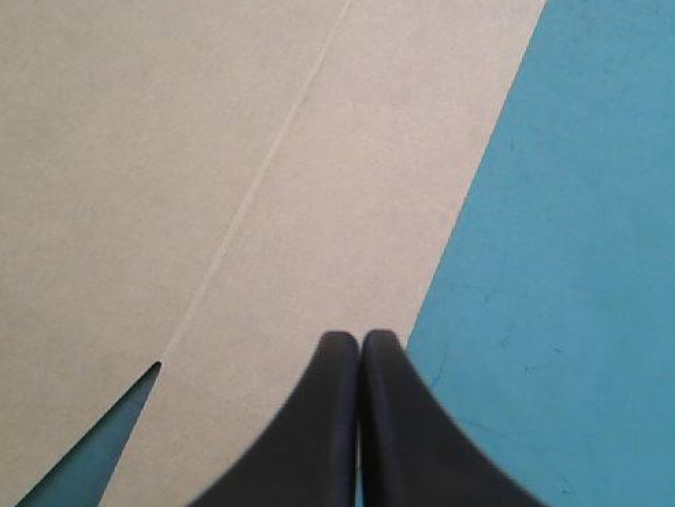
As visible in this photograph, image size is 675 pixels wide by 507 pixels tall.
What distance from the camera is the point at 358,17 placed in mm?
355

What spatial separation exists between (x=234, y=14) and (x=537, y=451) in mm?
264

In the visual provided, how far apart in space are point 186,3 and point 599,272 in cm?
25.4

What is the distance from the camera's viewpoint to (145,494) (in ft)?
0.975

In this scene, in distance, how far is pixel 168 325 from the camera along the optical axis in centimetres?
31.2

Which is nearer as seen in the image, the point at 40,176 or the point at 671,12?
the point at 40,176

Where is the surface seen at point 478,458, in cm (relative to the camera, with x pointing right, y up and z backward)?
(1.7, -2.4, -8.2)

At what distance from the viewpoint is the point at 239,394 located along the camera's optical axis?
1.021 feet

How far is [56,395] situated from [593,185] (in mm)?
281

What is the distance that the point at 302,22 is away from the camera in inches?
13.76

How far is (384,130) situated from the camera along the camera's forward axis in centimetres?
34.6

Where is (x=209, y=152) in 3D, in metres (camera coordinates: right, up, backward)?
(-0.063, 0.050, -0.329)

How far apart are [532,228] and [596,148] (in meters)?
0.061

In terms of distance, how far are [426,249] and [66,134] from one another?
18.2cm

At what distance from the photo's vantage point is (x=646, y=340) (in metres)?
0.347

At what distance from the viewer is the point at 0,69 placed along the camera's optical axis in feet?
1.055

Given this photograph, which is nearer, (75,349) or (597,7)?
(75,349)

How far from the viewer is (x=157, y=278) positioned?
12.40 inches

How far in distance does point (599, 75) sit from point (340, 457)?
34.7cm

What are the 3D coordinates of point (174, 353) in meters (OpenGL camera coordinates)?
(-0.073, -0.045, -0.310)

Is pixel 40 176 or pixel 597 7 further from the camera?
pixel 597 7
